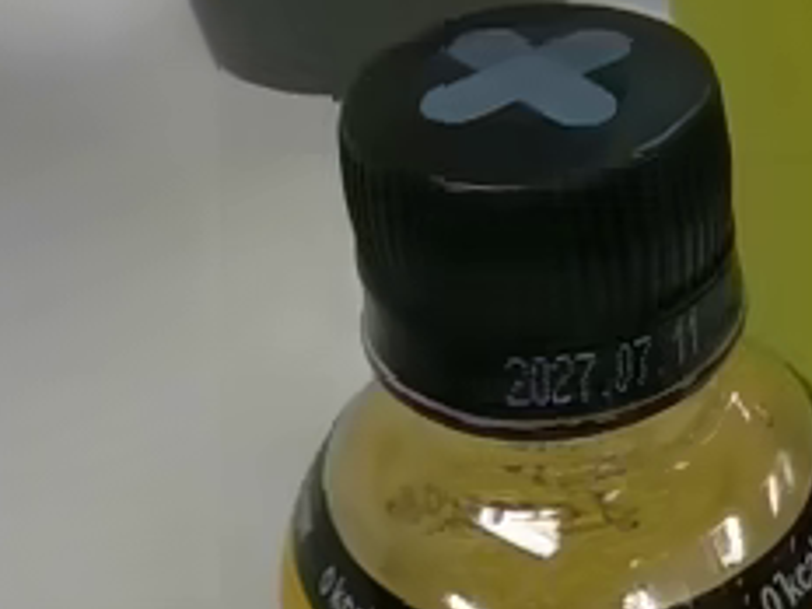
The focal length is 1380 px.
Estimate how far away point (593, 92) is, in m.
0.104
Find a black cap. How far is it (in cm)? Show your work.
Pixel: (523, 211)
Edge pixels: (514, 7), (573, 420)
Span in pixels = sqrt((573 - 514)**2 + (420 - 7)**2) = 417 px
Actual span ~ 3.2 cm
Distance from the camera = focal length * actual span / span in pixels = 1380 * 3.2 / 417 = 10.6 cm
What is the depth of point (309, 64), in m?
0.527
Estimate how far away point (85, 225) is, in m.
0.481
